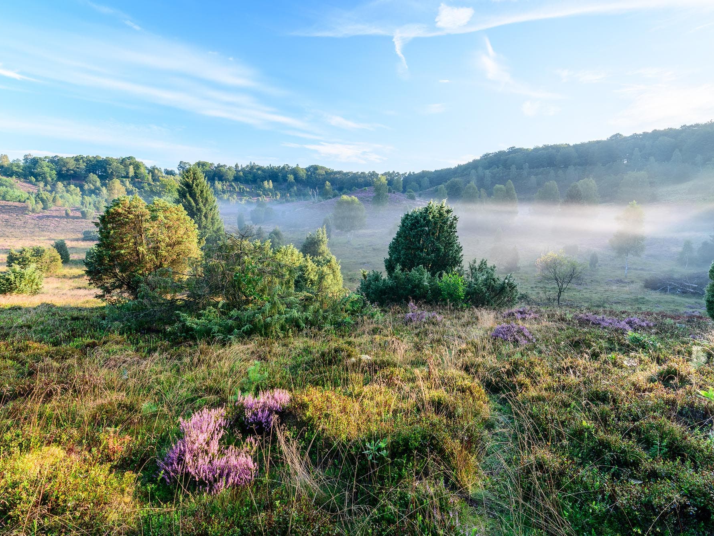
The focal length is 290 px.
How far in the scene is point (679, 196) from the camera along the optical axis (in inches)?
2666

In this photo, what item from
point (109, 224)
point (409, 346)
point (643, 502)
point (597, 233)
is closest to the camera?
point (643, 502)

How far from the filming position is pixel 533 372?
4.46m

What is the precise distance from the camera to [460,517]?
2187 mm

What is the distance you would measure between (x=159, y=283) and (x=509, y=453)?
853cm

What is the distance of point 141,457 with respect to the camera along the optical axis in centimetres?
276

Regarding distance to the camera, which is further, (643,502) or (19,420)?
(19,420)

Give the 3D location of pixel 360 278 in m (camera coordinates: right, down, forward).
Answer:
(0.50, 1.28, 33.56)

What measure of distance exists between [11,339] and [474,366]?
9.28 m

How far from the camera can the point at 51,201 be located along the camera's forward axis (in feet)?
269

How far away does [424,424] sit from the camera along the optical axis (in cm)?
299

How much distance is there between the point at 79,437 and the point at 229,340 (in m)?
3.64

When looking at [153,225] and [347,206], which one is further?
[347,206]

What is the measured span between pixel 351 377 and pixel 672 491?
10.9 ft

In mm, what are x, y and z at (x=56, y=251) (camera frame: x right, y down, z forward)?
(-33916, -1806, 33662)

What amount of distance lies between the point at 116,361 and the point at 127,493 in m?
3.64

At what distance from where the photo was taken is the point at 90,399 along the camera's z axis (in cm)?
360

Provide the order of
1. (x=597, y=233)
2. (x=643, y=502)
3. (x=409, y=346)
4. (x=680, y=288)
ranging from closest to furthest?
1. (x=643, y=502)
2. (x=409, y=346)
3. (x=680, y=288)
4. (x=597, y=233)

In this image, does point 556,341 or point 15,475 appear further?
point 556,341

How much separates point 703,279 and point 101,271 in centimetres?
5676

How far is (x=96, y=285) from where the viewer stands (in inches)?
593

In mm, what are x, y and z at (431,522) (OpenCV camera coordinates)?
(539, 1814, 2026)

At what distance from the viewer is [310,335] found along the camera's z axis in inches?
278
